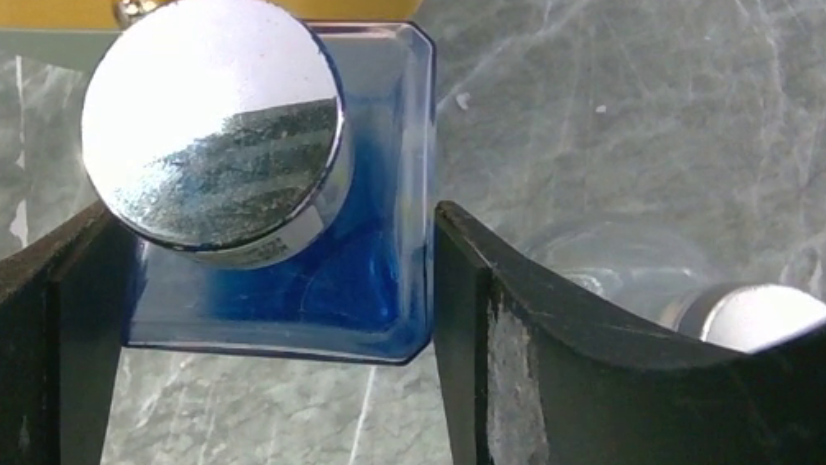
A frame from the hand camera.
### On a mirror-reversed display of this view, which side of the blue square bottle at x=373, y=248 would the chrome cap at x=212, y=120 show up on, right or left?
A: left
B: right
B

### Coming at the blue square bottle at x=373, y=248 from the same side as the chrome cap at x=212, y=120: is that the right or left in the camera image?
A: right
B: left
B

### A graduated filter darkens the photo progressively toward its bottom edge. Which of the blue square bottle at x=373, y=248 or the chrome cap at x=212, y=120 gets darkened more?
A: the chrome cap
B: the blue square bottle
B

